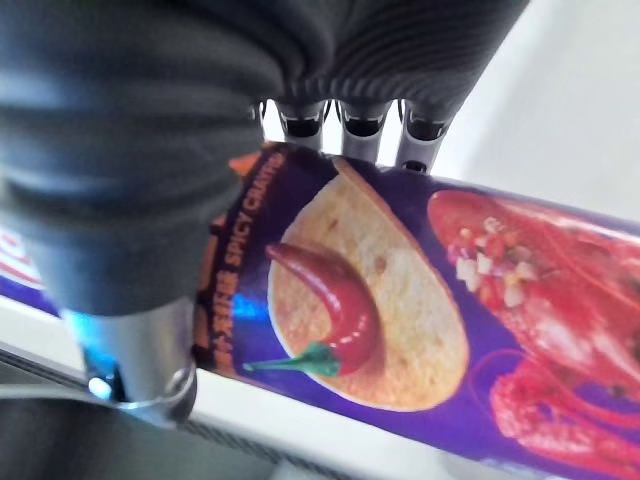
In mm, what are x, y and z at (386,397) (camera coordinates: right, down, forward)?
(17, 34, 71)

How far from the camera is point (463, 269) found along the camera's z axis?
67 millimetres

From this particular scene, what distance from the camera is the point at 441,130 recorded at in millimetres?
105

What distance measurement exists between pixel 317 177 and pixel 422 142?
58 mm

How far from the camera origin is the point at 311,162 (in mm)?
76

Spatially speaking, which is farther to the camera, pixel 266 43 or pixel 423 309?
pixel 423 309

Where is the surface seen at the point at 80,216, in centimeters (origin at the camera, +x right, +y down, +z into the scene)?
(-3.4, -0.5, 4.5)

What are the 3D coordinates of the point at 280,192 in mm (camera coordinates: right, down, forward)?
(-8, -14, 74)

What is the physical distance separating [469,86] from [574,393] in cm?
7.4

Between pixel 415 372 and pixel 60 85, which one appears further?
pixel 415 372

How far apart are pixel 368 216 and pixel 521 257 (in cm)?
3.4

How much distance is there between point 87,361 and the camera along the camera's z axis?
0.207 feet

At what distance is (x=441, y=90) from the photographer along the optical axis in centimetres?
7.4

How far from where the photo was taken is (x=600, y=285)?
6.2 centimetres

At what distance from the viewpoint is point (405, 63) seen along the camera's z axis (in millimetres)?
64

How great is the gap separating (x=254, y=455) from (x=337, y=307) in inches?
21.78

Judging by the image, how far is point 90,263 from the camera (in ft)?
0.16

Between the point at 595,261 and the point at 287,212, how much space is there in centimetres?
6.8

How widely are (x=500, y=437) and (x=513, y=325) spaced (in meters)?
0.03

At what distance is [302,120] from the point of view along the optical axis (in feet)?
0.35

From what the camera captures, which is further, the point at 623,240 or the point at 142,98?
the point at 623,240
